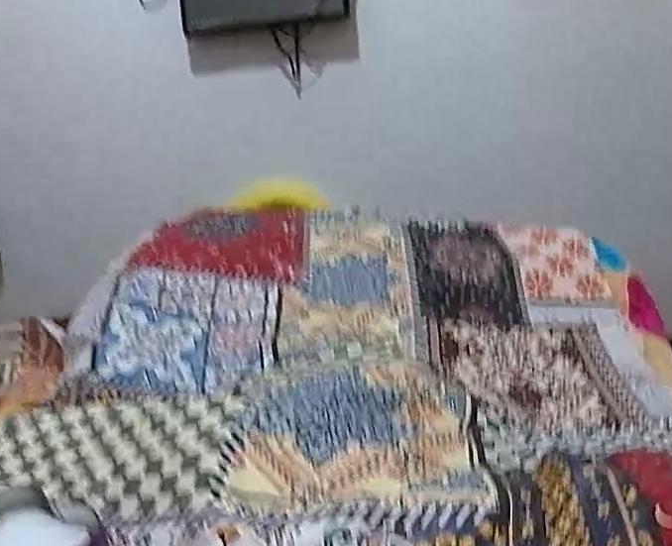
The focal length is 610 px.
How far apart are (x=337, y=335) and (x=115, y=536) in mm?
379

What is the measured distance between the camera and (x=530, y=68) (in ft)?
4.68

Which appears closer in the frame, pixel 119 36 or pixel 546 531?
pixel 546 531

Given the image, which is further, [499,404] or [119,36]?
[119,36]

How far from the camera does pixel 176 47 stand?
4.761 ft

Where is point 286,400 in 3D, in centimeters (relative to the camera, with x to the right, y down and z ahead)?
(-3.5, 9.2, 43.4)

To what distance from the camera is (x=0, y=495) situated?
347mm

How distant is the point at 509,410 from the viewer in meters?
0.59

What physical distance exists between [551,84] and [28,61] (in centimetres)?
135.1

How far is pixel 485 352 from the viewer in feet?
2.27

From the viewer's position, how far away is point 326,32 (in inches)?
56.20

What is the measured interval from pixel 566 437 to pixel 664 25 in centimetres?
131.8

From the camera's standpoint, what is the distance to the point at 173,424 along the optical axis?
0.42 m

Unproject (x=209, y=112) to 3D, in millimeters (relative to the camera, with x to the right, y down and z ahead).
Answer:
(-314, -419, 1510)

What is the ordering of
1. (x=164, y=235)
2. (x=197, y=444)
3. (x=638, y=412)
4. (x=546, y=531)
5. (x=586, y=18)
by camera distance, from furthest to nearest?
(x=586, y=18) > (x=164, y=235) > (x=638, y=412) > (x=197, y=444) > (x=546, y=531)

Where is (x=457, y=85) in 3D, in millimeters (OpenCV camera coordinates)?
(294, -474, 1457)

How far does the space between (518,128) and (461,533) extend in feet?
4.38

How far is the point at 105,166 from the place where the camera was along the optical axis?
156.5cm

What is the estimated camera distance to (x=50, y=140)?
153.5 cm

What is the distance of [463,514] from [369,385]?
16.9 centimetres

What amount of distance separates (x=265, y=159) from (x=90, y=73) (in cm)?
52.6

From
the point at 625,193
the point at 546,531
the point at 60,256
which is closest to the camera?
the point at 546,531

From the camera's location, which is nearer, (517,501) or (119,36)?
(517,501)
